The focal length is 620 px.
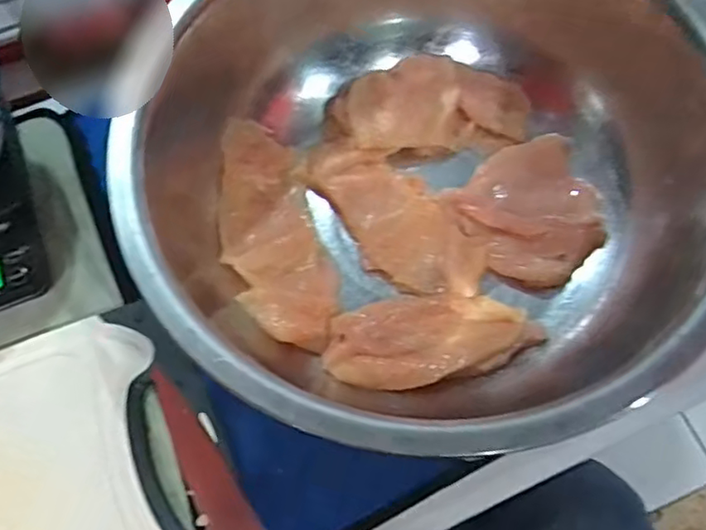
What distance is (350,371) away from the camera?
1.349 feet

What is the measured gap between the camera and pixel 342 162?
47.2 centimetres

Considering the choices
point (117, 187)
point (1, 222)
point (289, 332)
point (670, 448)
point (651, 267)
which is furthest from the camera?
point (670, 448)

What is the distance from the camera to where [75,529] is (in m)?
0.387

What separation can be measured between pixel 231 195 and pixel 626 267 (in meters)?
0.278

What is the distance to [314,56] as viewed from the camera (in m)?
0.470

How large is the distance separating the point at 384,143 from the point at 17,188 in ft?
0.922

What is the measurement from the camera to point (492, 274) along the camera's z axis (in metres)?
0.438

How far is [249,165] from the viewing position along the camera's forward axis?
463 mm

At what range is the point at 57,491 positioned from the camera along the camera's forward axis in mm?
396

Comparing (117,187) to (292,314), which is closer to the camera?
(117,187)

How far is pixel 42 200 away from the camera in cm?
47.7

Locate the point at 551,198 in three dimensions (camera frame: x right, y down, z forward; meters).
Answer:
(0.144, -0.048, 0.446)

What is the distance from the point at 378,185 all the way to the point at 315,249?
68 millimetres

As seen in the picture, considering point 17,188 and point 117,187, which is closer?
point 117,187

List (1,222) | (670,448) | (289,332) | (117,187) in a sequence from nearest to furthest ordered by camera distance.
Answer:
(117,187) → (289,332) → (1,222) → (670,448)

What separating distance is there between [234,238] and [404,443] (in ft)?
0.690

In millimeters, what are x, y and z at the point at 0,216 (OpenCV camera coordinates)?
(-266, -37, 463)

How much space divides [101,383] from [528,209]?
0.323 meters

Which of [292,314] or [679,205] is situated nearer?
[679,205]

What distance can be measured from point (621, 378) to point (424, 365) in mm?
138

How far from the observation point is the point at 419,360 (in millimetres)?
405

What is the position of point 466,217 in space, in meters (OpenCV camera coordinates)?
(0.083, -0.035, 0.450)
